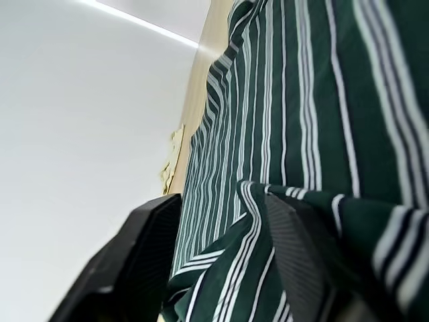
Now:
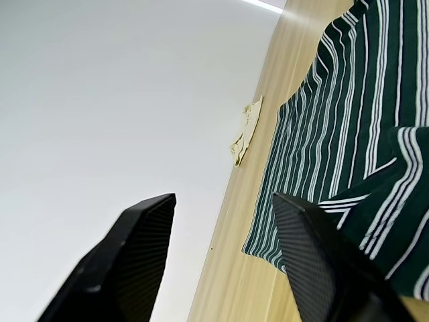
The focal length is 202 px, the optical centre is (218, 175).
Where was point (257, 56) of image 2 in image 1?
[178, 85]
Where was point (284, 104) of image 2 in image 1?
[193, 136]
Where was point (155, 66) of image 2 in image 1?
[62, 92]
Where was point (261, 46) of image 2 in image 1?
[182, 76]
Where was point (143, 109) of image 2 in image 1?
[48, 140]
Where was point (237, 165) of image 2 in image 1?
[166, 194]
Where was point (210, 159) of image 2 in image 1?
[136, 190]
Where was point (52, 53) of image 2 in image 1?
out of view
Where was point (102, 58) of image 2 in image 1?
out of view
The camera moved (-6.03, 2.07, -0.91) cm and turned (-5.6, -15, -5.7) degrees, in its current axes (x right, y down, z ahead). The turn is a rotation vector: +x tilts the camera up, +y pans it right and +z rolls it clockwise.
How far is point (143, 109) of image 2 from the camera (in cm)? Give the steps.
In image 1: (48, 140)
Lens distortion: small
Without the rotation = (48, 140) rotated by (5.6, 15, 5.7) degrees = (125, 114)
Parallax in x = 125 − 143 = -18 px
Pixels from centre = 125 − 218 = -93 px
Depth = (focal length × move right − pixels from centre × move ahead) / parallax = (202 × (-6.03) − (-93) × (-0.91)) / (-18) = (-1218.06 − 84.63) / (-18) = -1302.69 / (-18) = 72.4 cm
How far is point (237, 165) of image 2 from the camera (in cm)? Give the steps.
In image 1: (166, 194)
Lens distortion: small
Without the rotation = (166, 194) rotated by (5.6, 15, 5.7) degrees = (219, 171)
Parallax in x = 219 − 237 = -18 px
Pixels from centre = 219 − 218 = 1 px
Depth = (focal length × move right − pixels from centre × move ahead) / parallax = (202 × (-6.03) − 1 × (-0.91)) / (-18) = (-1218.06 − (-0.91)) / (-18) = -1217.15 / (-18) = 67.6 cm
